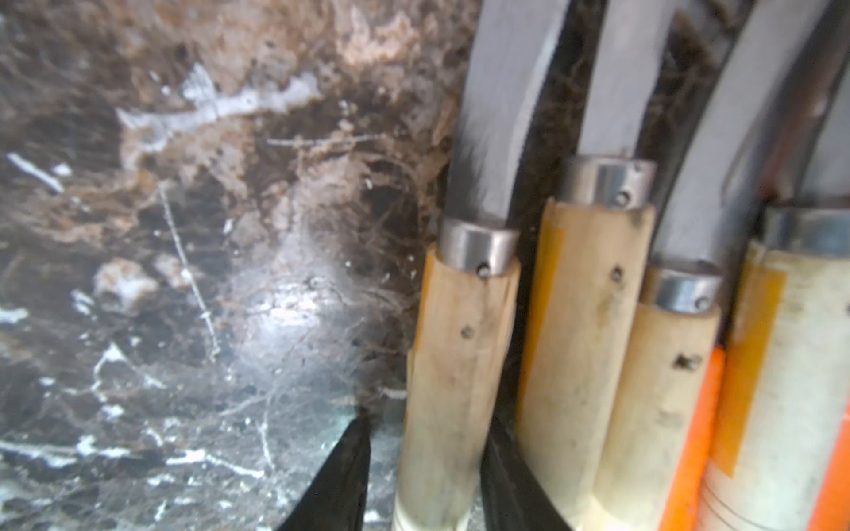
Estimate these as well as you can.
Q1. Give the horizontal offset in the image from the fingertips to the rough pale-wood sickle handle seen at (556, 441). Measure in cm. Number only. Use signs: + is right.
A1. 3.0

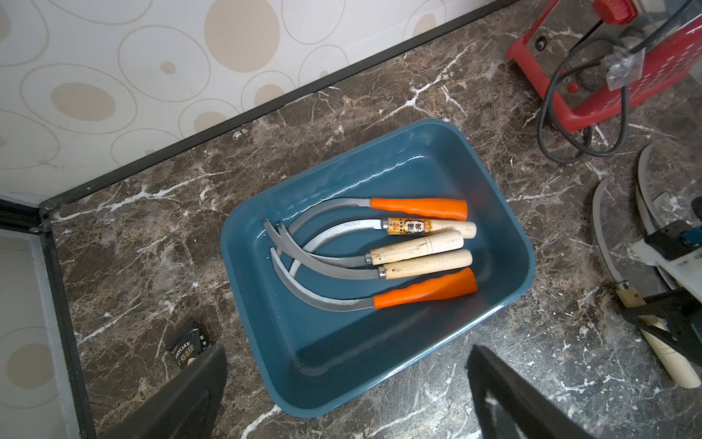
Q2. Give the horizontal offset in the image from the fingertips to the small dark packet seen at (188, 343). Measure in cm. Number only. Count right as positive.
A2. -20.8

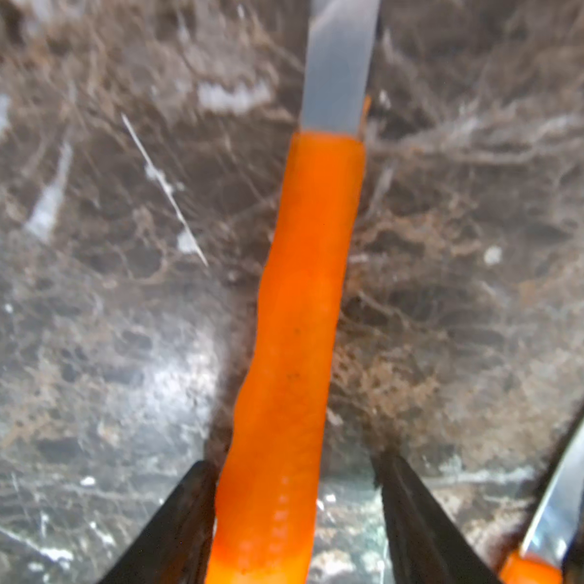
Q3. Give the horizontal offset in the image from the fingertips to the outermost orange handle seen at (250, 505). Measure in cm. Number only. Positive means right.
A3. -1.3

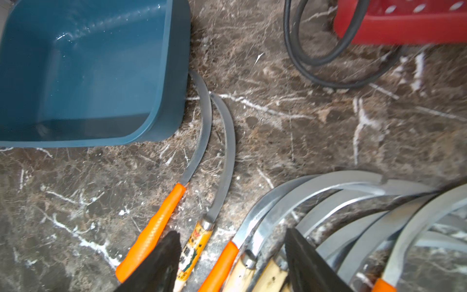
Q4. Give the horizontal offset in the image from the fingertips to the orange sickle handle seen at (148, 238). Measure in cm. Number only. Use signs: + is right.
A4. -11.3

